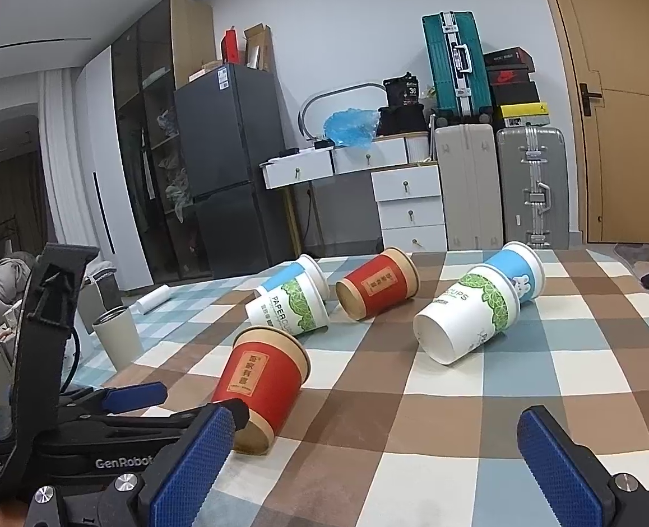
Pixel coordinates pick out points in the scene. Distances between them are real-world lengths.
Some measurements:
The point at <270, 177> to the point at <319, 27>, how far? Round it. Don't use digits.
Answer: one hundred twenty-five centimetres
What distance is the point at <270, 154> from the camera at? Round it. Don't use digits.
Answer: two hundred thirty-five centimetres
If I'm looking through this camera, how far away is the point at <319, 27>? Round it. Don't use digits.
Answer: two hundred fifteen centimetres
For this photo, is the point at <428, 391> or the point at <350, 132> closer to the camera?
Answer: the point at <428, 391>
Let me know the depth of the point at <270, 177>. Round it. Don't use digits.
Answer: two hundred eighteen centimetres
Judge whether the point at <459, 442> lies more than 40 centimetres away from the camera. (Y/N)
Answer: N
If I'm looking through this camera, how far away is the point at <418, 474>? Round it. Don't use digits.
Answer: nineteen centimetres
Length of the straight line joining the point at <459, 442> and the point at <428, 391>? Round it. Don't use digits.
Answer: seven centimetres
